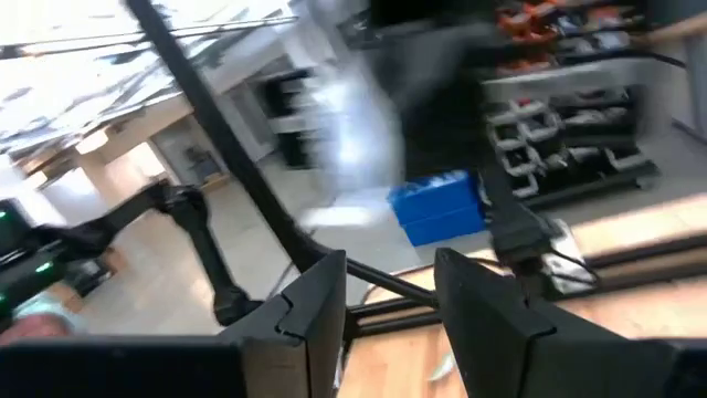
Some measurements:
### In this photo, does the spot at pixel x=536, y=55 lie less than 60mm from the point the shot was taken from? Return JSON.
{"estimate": false}

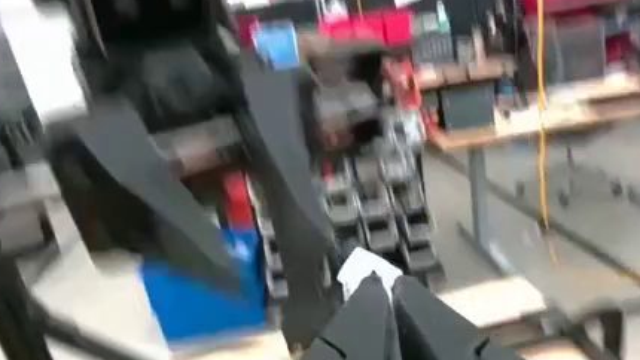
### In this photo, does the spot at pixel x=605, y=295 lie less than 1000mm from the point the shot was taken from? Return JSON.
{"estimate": false}

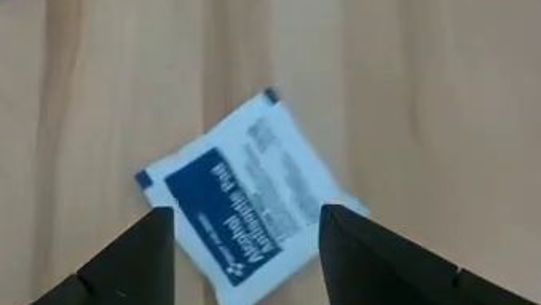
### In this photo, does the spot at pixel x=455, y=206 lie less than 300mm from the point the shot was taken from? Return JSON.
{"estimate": true}

